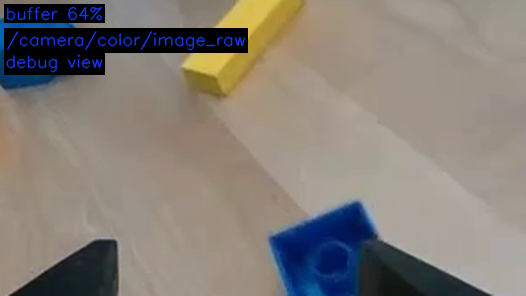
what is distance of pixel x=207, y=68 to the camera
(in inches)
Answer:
10.6 inches
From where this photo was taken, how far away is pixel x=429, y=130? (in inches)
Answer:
8.9 inches
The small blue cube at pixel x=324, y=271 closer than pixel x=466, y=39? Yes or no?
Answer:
yes
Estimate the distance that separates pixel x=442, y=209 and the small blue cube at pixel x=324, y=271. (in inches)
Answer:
1.9 inches
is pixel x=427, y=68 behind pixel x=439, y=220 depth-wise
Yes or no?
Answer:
yes
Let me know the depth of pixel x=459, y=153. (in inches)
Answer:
8.4 inches
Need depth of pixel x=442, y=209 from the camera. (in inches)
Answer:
7.9 inches
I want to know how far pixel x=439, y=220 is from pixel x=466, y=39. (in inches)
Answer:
3.4 inches
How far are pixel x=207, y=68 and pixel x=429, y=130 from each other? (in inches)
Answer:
4.0 inches
